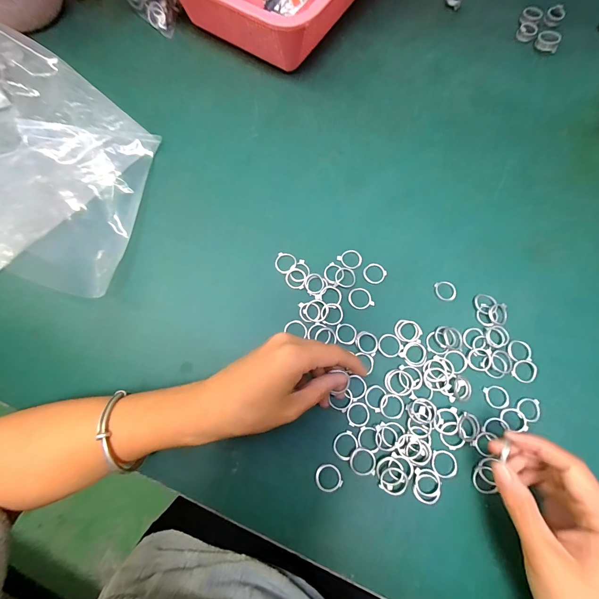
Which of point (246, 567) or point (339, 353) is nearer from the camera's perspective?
point (339, 353)

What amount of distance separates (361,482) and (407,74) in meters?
0.464

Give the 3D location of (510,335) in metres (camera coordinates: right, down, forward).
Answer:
(0.205, 0.035, 0.303)

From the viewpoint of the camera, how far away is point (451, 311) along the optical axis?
0.310 m

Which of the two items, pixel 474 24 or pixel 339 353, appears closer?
pixel 339 353

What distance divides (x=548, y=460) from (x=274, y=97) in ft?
1.465

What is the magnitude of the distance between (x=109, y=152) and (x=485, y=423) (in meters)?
0.469

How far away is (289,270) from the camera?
1.047ft

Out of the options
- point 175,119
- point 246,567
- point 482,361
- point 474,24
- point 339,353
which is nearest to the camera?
point 339,353

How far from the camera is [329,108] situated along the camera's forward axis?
379mm

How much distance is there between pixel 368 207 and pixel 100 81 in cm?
35.2

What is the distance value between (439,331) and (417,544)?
0.591 ft

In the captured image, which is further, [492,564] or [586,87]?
[586,87]

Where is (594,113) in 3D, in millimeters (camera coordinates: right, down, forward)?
(360, -227, 381)

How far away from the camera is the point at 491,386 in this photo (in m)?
0.288

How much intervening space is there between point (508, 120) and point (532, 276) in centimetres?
19.9

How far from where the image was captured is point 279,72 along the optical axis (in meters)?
0.397

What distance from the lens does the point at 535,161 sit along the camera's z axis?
0.363 metres

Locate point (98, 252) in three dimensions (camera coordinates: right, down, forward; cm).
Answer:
(-20.0, -4.7, 31.1)

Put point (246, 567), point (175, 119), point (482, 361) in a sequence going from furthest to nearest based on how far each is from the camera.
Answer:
1. point (175, 119)
2. point (246, 567)
3. point (482, 361)

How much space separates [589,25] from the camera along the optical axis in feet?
1.387

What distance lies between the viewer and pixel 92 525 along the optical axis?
0.870 metres

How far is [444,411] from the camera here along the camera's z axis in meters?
0.281
